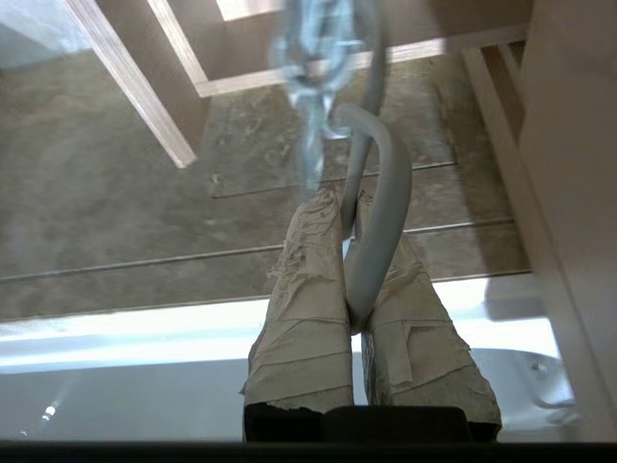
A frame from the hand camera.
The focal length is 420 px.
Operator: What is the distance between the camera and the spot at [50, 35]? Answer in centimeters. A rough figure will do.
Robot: That's 82 cm.
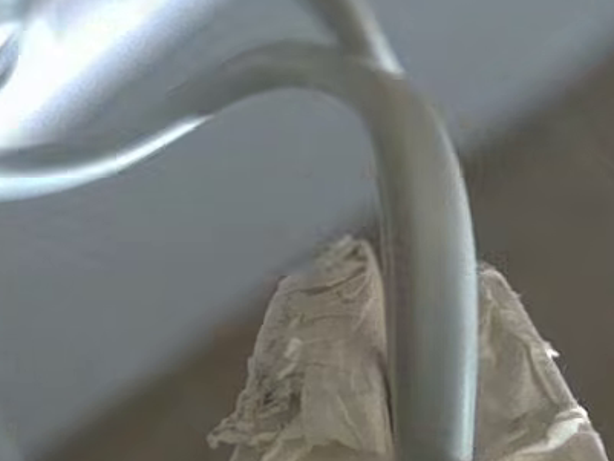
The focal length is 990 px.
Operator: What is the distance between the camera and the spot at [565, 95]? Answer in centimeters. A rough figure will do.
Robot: That's 127 cm.
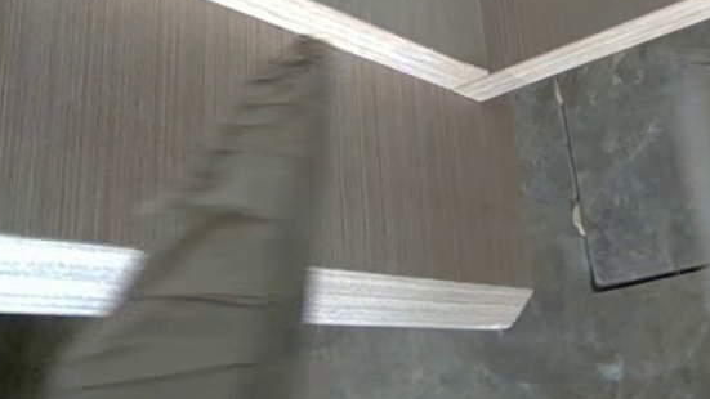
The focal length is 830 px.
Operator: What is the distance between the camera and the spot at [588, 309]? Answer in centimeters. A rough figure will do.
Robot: That's 40 cm.
